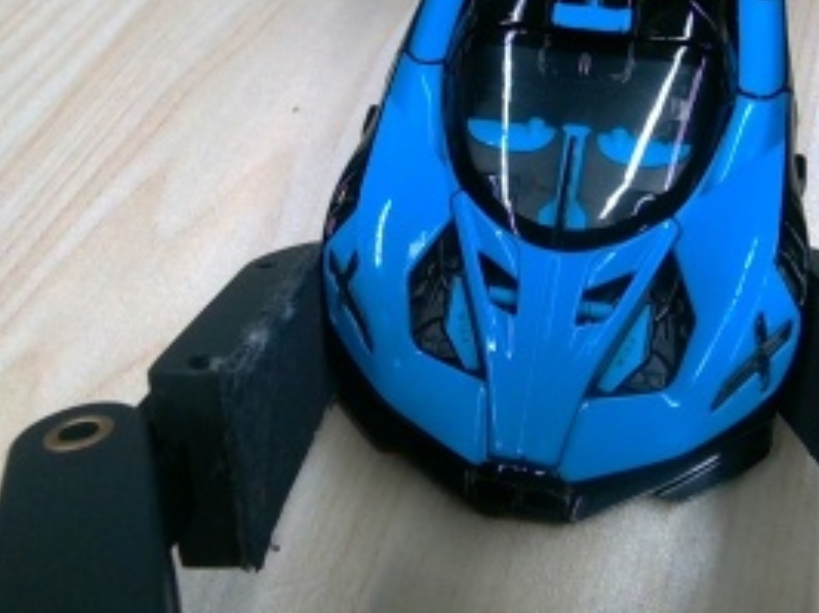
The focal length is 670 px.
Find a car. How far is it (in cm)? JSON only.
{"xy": [564, 235], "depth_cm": 8.1}
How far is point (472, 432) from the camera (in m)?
0.076
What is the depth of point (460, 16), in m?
0.095
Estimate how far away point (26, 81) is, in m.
0.144
